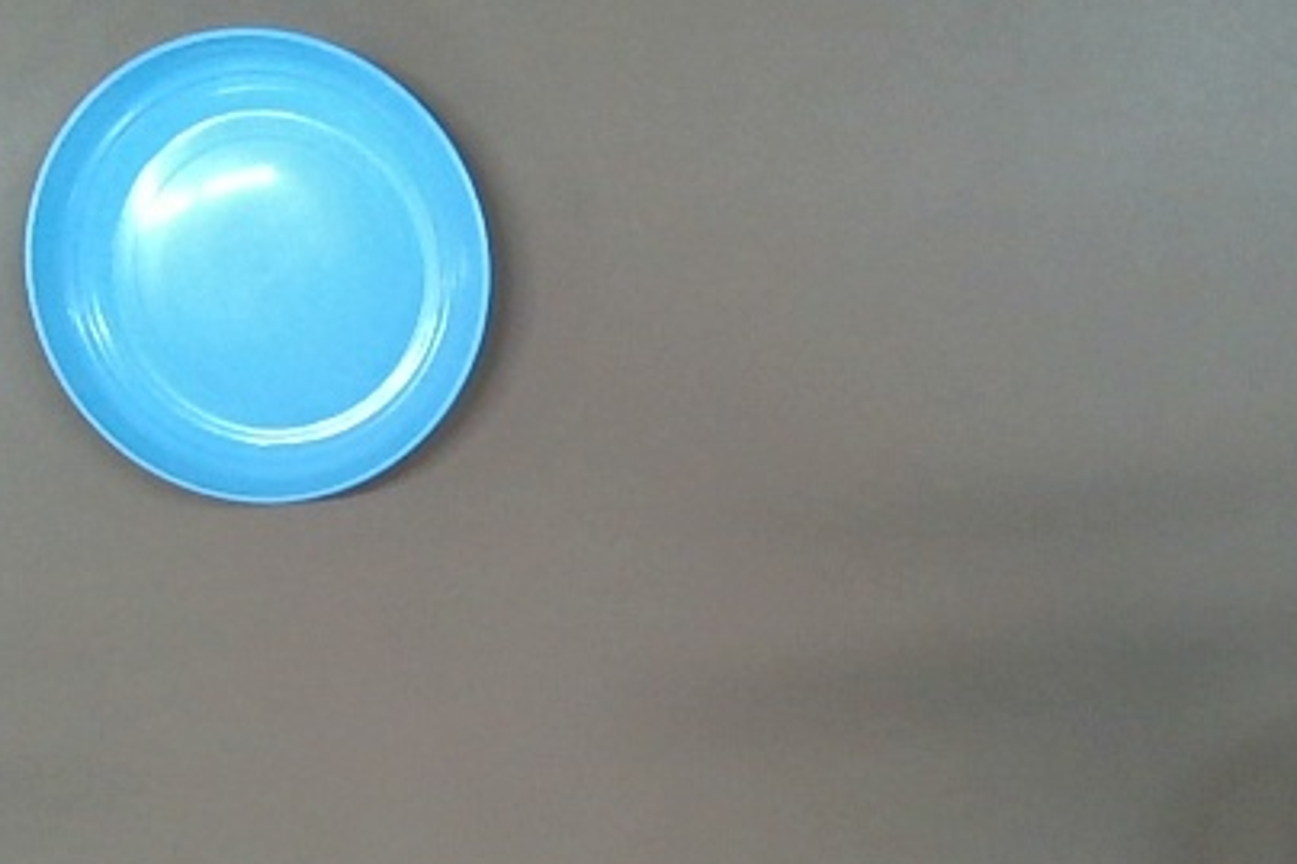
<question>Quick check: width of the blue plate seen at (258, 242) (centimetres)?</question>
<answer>20.0 centimetres</answer>
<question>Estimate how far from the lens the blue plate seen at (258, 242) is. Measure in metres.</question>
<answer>0.546 metres</answer>
